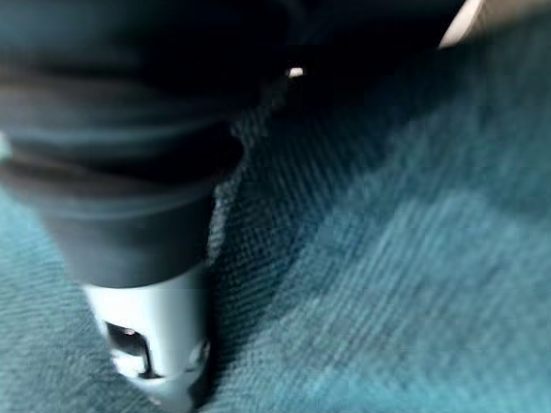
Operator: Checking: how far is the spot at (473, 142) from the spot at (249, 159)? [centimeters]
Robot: 5.7 cm
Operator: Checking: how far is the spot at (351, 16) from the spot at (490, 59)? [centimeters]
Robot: 4.1 cm
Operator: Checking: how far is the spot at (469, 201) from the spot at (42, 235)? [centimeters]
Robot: 11.8 cm
